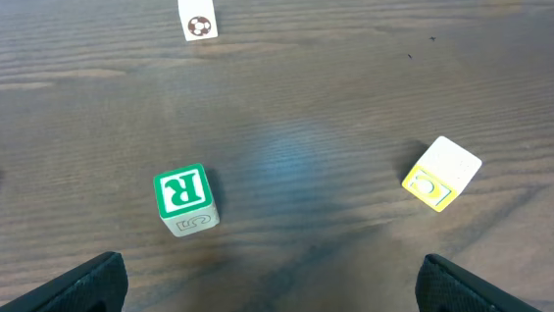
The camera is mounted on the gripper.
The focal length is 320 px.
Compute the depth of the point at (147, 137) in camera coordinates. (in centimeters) It's roughly 24.0 cm from the lens.
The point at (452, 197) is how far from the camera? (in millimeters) Estimated at 192 mm.
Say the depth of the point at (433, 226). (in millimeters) Roughly 205 mm from the viewpoint.
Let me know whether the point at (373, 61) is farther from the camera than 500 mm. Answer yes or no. No.
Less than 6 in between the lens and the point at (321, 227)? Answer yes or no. No.
